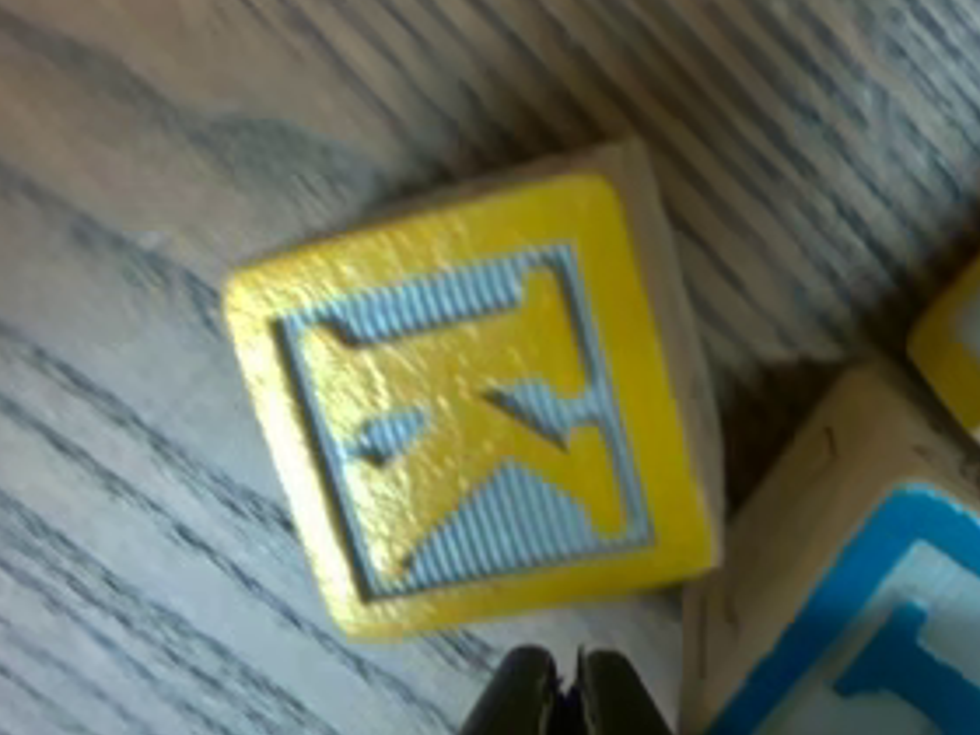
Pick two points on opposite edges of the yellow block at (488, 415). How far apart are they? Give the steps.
True span: about 3.0 cm
Edges: (428, 207), (543, 604)
Span in the image = sqrt((543 - 428)^2 + (604 - 207)^2) = 413 px
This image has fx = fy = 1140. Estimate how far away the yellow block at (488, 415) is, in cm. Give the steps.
Distance from the camera = focal length * true span / span in the image = 1140 * 3.0 / 413 = 8.3 cm
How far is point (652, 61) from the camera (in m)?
0.103
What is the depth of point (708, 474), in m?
0.087
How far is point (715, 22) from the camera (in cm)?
10.1
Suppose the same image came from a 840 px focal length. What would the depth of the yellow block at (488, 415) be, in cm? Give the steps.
Distance from the camera = focal length * true span / span in the image = 840 * 3.0 / 413 = 6.1 cm
